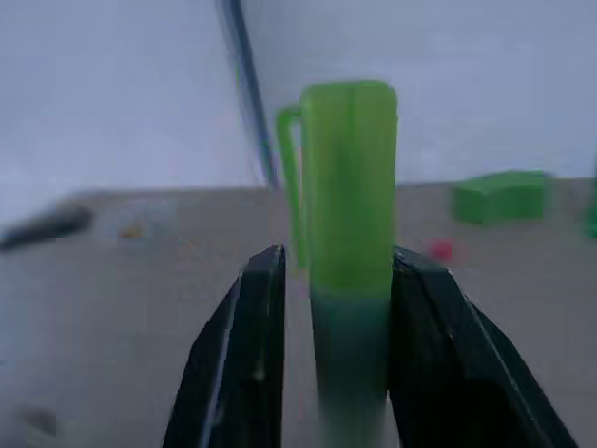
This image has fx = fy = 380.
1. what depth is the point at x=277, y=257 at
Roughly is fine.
3 in.
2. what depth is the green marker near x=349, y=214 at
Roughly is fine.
3 in.
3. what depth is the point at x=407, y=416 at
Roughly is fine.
3 in.
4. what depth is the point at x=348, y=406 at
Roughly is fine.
3 in.
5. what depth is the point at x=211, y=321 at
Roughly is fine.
3 in.
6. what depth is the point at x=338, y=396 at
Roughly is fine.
3 in.
